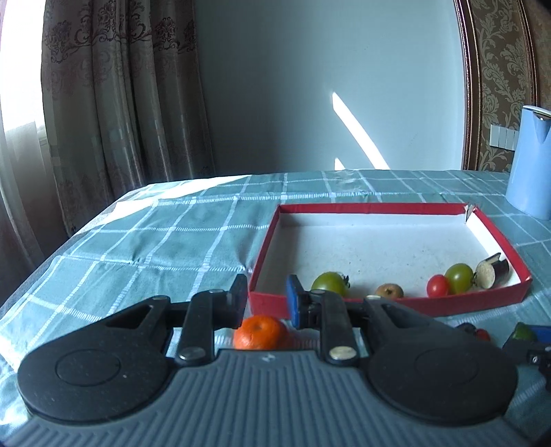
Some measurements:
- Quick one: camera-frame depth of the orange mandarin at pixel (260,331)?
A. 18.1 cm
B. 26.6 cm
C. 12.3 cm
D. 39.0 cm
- A
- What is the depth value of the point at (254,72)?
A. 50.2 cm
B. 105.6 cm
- B
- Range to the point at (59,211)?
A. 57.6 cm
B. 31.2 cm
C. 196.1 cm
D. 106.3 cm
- A
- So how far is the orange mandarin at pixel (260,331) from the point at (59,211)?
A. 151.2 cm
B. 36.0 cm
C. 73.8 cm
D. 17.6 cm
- C
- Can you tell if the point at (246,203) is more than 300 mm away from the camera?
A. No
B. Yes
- B
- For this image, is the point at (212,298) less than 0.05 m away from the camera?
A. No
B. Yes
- A
